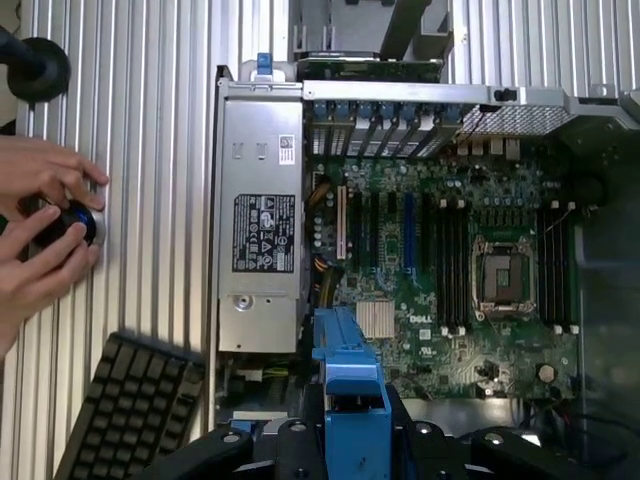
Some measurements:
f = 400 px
> Now determine: the power-supply box at (260, 240) or the motherboard at (450, 259), which is farther from the camera? Reply in plain English.
That would be the motherboard.
> The point at (342, 235) — depth? Reply in plain English.
Close to 45.9 centimetres.
> how far is the point at (427, 194) from the motherboard at (450, 259) in real life
Reply in plain English.
Close to 8.3 centimetres.
> is the blue carrier at (351, 379) behind the black keyboard at (130, 404) depth-wise
(yes/no)
no
> Need to know the nearer one: the point at (490, 318) or the point at (271, 407). Reply in plain English.
That's the point at (271, 407).
> Now find how far the power-supply box at (260, 240) is from the point at (109, 255). Reply in plain English.
Around 26.4 centimetres, point to point.
> Estimate the distance between the camera and the point at (250, 135). Reply in plain English.
That's 32.7 centimetres.
> Give me the range from the camera to the point at (427, 194). Reply in plain English.
47.2 centimetres.
